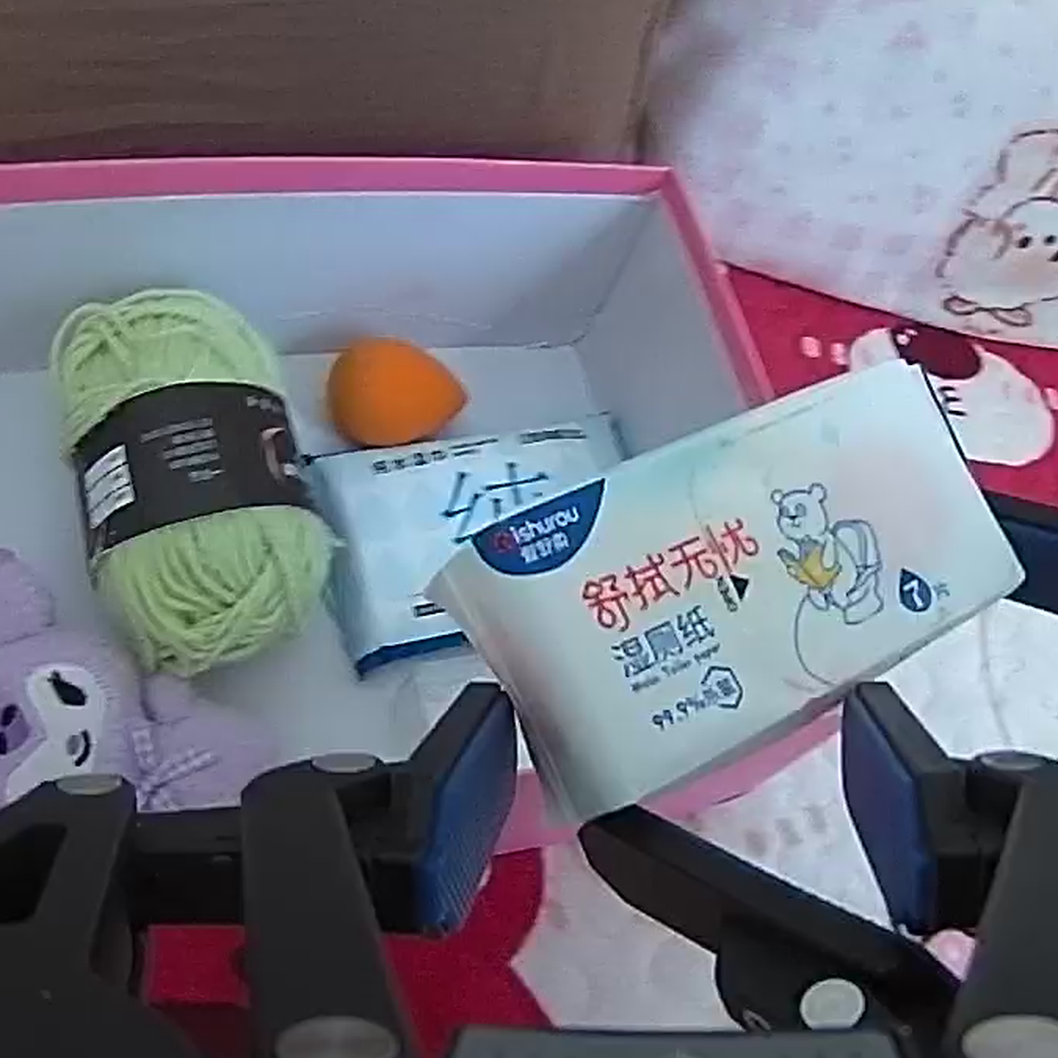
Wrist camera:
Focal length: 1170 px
1. Is the white wet wipes pack lost if only the left half of the frame is kept?
(A) yes (B) no
A
2. Approaching the purple plush to sweep it apart from the white wet wipes pack: come at it from the right or left, in camera terms?
(A) left (B) right
B
3. Drawing a vertical line through the orange sponge, how many of the purple plush and the orange sponge lie strictly to its right in the picture: one or none?
(A) one (B) none
B
